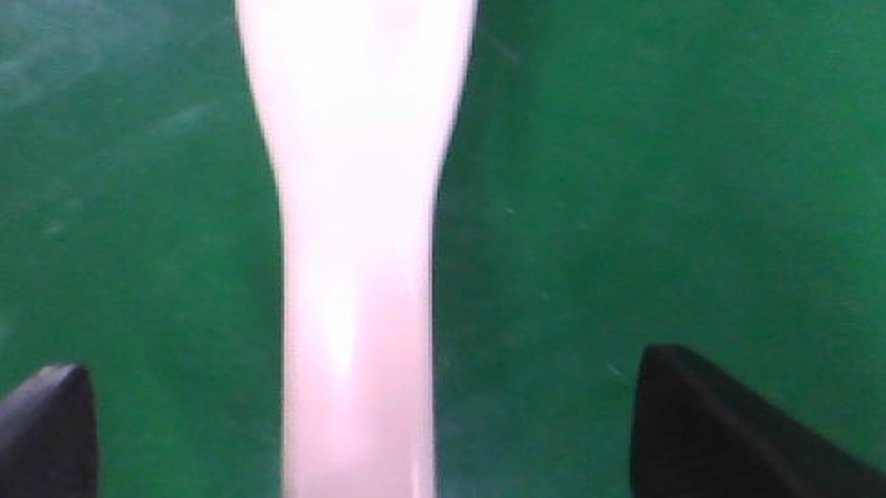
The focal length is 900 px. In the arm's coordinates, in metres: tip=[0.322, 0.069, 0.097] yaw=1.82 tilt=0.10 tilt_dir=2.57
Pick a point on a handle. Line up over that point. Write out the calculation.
Handle: pixel (356, 152)
Spot straight below the gripper: (347, 339)
Gap right in the picture ≈ 0.002 m
Gap up in the picture ≈ 0.028 m
Picture right, in the arm's axes = (cos(yaw), sin(yaw)) = (cos(1.82), sin(1.82)) = (-0.247, 0.969)
Picture up, in the arm's axes = (-sin(yaw), cos(yaw)) = (-0.969, -0.247)
Move = gap right · picture right + gap up · picture up = 0.002 · (-0.247, 0.969) + 0.028 · (-0.969, -0.247) = (-0.028, -0.005) m
Target = tip + move = (0.322, 0.069) + (-0.028, -0.005) = (0.294, 0.064) m
Length of the move = √((-0.028)² + (-0.005)²) = 0.028 m
Lined up already (within 0.02 m)? 0.028 ≥ 0.02, so no
